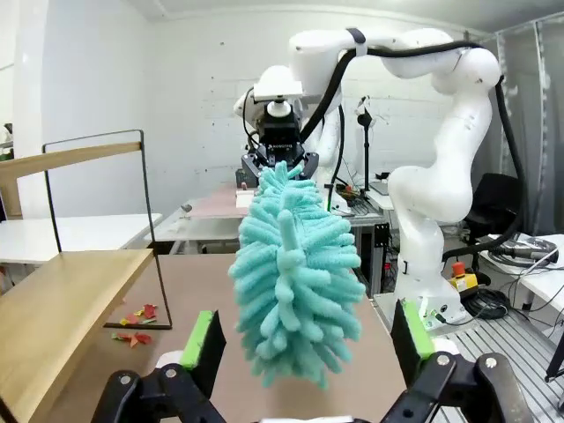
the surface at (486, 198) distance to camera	235.4 cm.
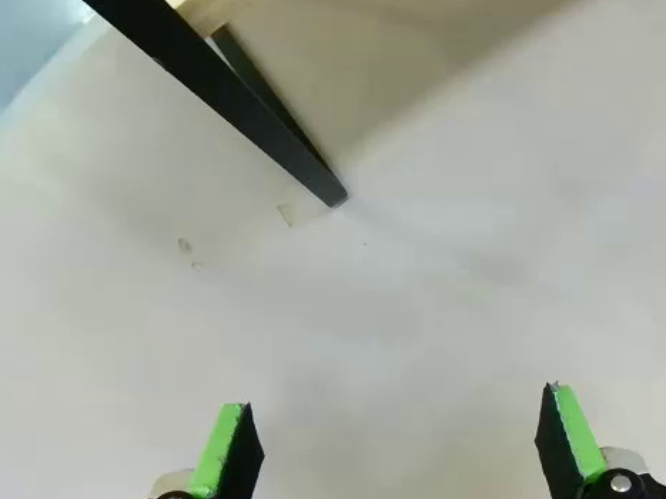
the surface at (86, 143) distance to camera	30.2 cm.
